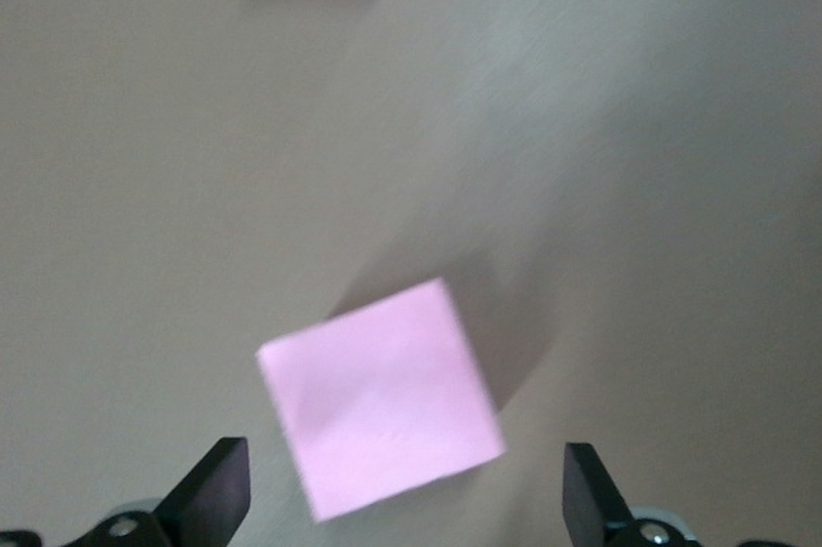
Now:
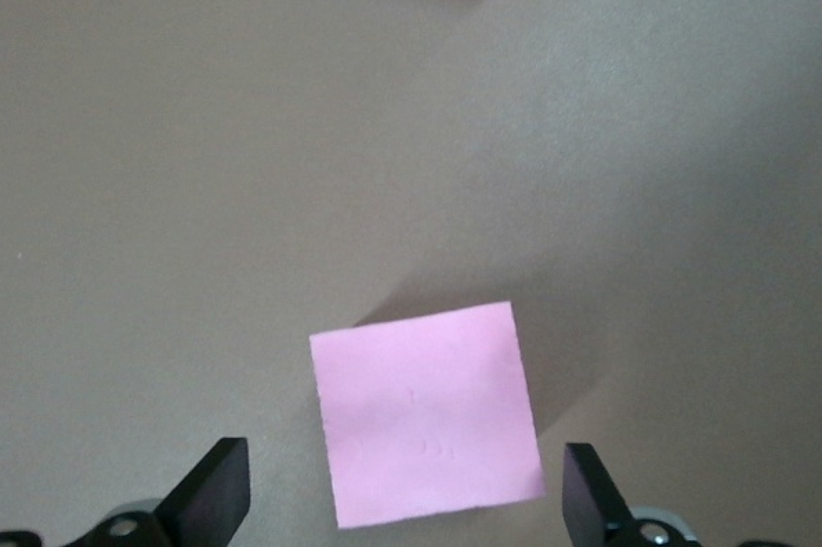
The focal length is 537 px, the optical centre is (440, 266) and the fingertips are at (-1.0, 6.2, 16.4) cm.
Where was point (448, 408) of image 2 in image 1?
[398, 391]
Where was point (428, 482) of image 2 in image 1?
[392, 463]
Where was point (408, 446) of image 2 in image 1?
[368, 433]
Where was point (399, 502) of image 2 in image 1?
[368, 486]
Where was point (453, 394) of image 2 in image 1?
[401, 378]
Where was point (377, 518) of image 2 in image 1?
[351, 505]
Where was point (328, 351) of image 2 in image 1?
[279, 357]
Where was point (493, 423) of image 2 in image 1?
[441, 398]
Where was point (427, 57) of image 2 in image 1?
[337, 61]
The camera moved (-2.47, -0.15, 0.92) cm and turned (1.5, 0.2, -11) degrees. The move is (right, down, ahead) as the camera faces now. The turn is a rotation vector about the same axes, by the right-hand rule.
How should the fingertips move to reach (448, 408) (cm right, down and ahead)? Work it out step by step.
Match in image 1: (398, 391)
Lens distortion: small
Without the rotation = (398, 391) rotated by (-1.5, -0.2, 11) degrees = (371, 395)
Shift in x = 371 - 448 = -77 px
Pixels from centre = 371 - 440 = -69 px
Depth = (focal length · move right - pixels from centre · move ahead) / shift = (537 · (-2.47) - (-69) · 0.92) / (-77) = (-1326.39 - (-63.48)) / (-77) = -1262.91 / (-77) = 16.4 cm
Right of the camera = (x - centre x) · depth / focal length = (448 - 440) · 16.4 / 537 = 0.2 cm
Down from the camera = (y - centre y) · depth / focal length = (408 - 266) · 16.4 / 537 = 4.3 cm
Offset = (right, down, depth) - fingertips = (0.2, 4.3, 16.4) - (-1.0, 6.2, 16.4) = (1.2, -1.9, 0.0) cm
Between the fingers? no
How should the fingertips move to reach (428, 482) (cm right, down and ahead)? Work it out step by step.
Match in image 1: (392, 463)
Lens distortion: small
Without the rotation = (392, 463) rotated by (-1.5, -0.2, 11) degrees = (351, 466)
Shift in x = 351 - 428 = -77 px
Pixels from centre = 351 - 440 = -89 px
Depth = (focal length · move right - pixels from centre · move ahead) / shift = (537 · (-2.47) - (-89) · 0.92) / (-77) = (-1326.39 - (-81.88)) / (-77) = -1244.51 / (-77) = 16.2 cm
Right of the camera = (x - centre x) · depth / focal length = (428 - 440) · 16.2 / 537 = -0.4 cm
Down from the camera = (y - centre y) · depth / focal length = (482 - 266) · 16.2 / 537 = 6.5 cm
Offset = (right, down, depth) - fingertips = (-0.4, 6.5, 16.2) - (-1.0, 6.2, 16.4) = (0.6, 0.3, -0.2) cm
Between the fingers? yes
